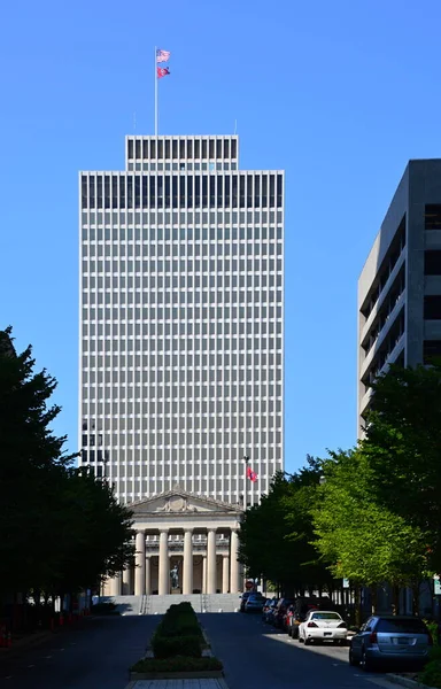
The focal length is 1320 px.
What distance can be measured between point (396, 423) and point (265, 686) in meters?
7.49

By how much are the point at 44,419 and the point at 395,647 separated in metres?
16.0

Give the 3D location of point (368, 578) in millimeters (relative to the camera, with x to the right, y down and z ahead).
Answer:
(6360, 10072, 56750)

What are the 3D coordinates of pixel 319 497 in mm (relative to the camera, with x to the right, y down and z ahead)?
(5696, 8790, 75500)

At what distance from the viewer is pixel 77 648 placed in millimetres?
55062

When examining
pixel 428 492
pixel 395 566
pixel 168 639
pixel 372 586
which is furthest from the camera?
pixel 372 586

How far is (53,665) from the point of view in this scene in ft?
140

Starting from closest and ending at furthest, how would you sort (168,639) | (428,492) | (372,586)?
(428,492), (168,639), (372,586)

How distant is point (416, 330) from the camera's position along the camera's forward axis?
79.3m

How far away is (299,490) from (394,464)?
4611 cm

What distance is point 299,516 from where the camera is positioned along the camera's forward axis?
7838 cm

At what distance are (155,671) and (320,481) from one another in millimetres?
37481

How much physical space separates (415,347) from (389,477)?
45.8 meters

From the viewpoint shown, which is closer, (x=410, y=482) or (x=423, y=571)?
(x=410, y=482)

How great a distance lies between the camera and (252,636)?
6619cm

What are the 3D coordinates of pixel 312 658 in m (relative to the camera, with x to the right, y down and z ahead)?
(3.16, 10.75, 45.06)

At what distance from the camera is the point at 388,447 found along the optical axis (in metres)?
34.4

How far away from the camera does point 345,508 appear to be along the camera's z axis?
58500 mm

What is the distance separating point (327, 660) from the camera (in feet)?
144

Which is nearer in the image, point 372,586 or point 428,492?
point 428,492

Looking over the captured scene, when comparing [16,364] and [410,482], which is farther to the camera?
[16,364]

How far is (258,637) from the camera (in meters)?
64.6

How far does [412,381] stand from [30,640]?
3394cm
